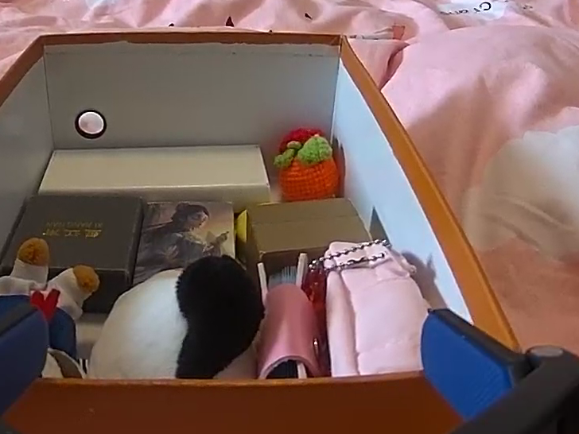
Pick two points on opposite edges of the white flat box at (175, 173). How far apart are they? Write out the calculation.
Actual size ≈ 15.3 cm
Edges: (44, 173), (266, 173)
Size in the image = 266 - 44 = 222 px
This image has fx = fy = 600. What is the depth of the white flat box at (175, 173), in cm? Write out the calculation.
Distance = focal length * actual size / size in the image = 600 * 15.3 / 222 = 41.4 cm
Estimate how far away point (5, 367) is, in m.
0.10
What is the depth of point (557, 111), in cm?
39.7
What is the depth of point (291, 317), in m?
0.22
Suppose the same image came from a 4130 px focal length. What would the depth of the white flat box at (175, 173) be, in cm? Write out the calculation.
Distance = focal length * actual size / size in the image = 4130 * 15.3 / 222 = 284.6 cm
